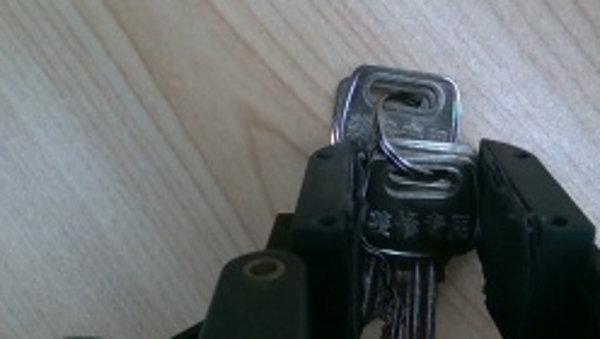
How far off is the spot at <260, 337> from whoever took this picture? (Unit: cm) Answer: Approximately 6.0 cm.
Depth to the spot at <472, 286>, please. (Unit: cm) Answer: Approximately 9.5 cm.
how far is it the spot at <168, 286> to the spot at <291, 187>
(Unit: cm) Answer: Approximately 3.4 cm.
Depth reading at the spot at <168, 286>? (Unit: cm) Answer: Approximately 11.7 cm.
